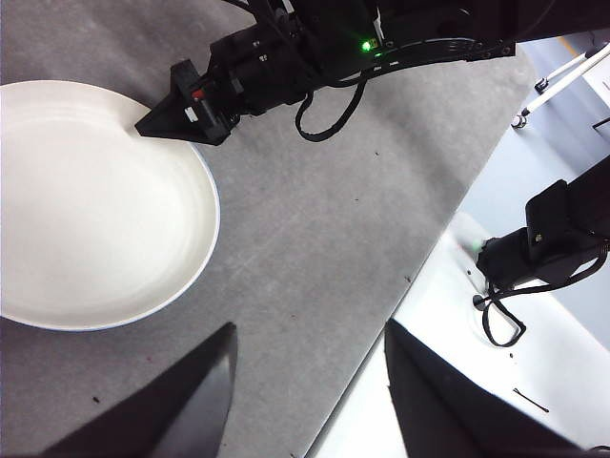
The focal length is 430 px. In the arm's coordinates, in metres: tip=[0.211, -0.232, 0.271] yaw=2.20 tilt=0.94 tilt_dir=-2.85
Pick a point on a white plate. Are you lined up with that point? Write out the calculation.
White plate: at (111, 210)
Where the gripper would land, going straight down: (176, 421)
Error right in the picture ≈ -0.076 m
Error up in the picture ≈ 0.147 m
Picture right, in the arm's axes = (cos(yaw), sin(yaw)) = (cos(2.20), sin(2.20)) = (-0.589, 0.808)
Picture up, in the arm's axes = (-sin(yaw), cos(yaw)) = (-0.808, -0.589)
Move = error right × picture right + error up × picture up = -0.076 × (-0.589, 0.808) + 0.147 × (-0.808, -0.589) = (-0.074, -0.148) m
New position = tip + move = (0.211, -0.232) + (-0.074, -0.148) = (0.137, -0.380) m
Distance to move = √((-0.074)² + (-0.148)²) = 0.165 m
Lined up (within 0.02 m)? 0.165 ≥ 0.02, so no
